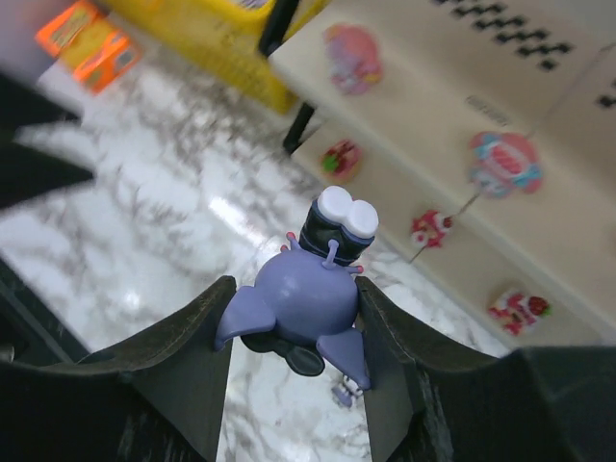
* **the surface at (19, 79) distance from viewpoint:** 10.6in
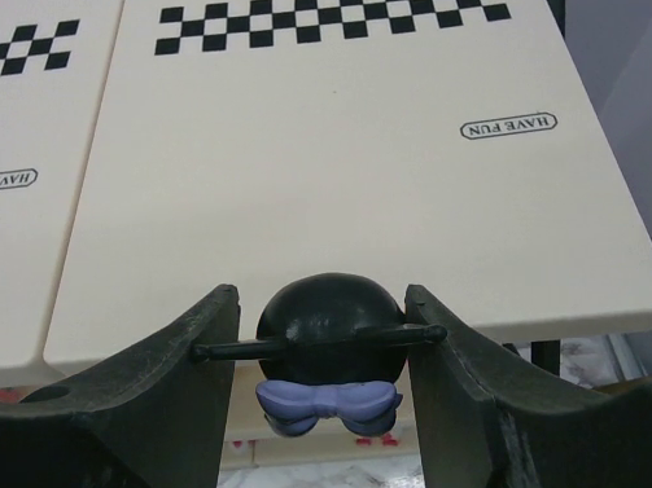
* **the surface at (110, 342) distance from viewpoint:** 7.4in
